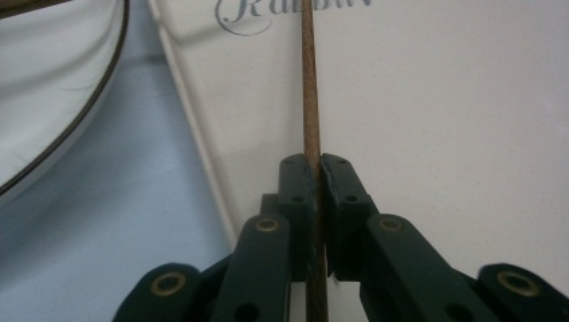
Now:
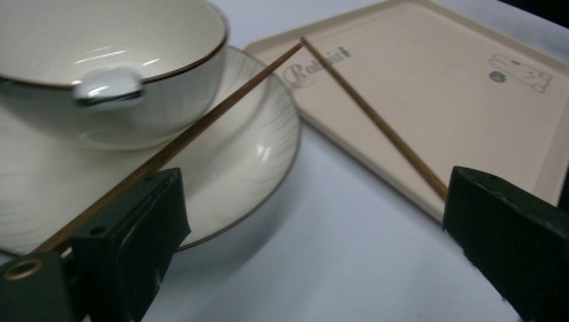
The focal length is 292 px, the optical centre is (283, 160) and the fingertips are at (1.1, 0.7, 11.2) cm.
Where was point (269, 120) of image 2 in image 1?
[86, 82]
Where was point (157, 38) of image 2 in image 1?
out of view
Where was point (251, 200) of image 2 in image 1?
out of view
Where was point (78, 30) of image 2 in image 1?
out of view
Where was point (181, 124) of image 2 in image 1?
out of view
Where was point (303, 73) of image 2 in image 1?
[260, 8]
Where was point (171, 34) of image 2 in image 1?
out of view
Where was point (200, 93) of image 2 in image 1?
out of view
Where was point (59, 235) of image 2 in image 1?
out of view
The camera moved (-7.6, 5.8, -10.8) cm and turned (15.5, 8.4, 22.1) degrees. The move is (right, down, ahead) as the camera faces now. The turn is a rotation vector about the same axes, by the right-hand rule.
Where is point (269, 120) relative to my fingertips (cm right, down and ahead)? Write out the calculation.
In image 1: (86, 82)
Lens distortion: small
Corrected for the turn = (86, 82) rotated by (-15.5, -8.4, -22.1) degrees = (15, 254)
Disparity in x = 15 - 269 = -254 px
Pixels from centre = 15 - 283 = -268 px
Depth = (focal length * move right - pixels from centre * move ahead) / disparity = (292 * (-7.6) - (-268) * (-10.8)) / (-254) = (-2219.2 - 2894.4) / (-254) = -5113.6 / (-254) = 20.1 cm
Right of the camera = (x - centre x) * depth / focal length = (269 - 283) * 20.1 / 292 = -1.0 cm
Down from the camera = (y - centre y) * depth / focal length = (120 - 160) * 20.1 / 292 = -2.8 cm
From the fingertips = (right, down, depth) - fingertips = (-1.0, -2.8, 20.1) - (1.1, 0.7, 11.2) = (-2.1, -3.5, 8.9) cm
Between the fingers? no
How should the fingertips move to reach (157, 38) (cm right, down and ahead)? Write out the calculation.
In image 1: out of view, so can't triangulate
Estimated depth: about 18.1 cm
Right of the camera: about -7.9 cm
Down from the camera: about -7.7 cm
From the fingertips = (right, down, depth) - fingertips = (-7.9, -7.7, 18.1) - (1.1, 0.7, 11.2) = (-9.0, -8.4, 6.9) cm
Between the fingers? no
